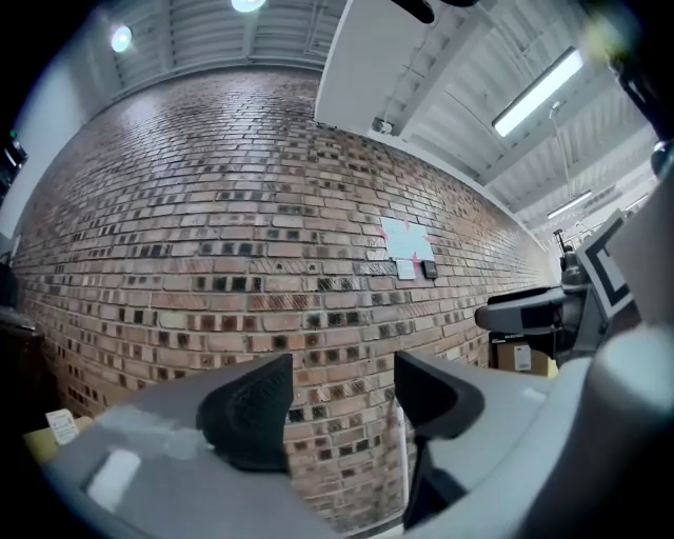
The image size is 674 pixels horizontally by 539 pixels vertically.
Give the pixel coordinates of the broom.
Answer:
(405, 454)

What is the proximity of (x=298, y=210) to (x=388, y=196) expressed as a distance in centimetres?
49.2

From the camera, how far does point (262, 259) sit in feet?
1.65

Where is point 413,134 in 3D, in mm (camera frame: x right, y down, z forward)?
(741, -1431, 1238)

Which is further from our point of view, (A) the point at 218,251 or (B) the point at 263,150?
(B) the point at 263,150

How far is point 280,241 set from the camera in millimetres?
543

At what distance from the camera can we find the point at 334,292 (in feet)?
1.79

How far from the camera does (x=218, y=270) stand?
44.6 cm

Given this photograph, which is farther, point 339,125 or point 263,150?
point 339,125

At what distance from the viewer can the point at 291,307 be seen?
0.48m

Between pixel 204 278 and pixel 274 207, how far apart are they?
0.36 m

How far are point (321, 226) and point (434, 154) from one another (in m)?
1.82

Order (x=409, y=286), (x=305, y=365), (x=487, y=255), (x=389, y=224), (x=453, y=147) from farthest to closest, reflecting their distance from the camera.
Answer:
(x=453, y=147) → (x=487, y=255) → (x=389, y=224) → (x=409, y=286) → (x=305, y=365)

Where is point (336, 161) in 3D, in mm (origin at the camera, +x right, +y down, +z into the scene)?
(-25, -614, 767)

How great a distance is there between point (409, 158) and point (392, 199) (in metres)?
0.63

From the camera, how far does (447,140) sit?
1.25 metres

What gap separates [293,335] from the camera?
46.1cm

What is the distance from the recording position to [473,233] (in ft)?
3.29
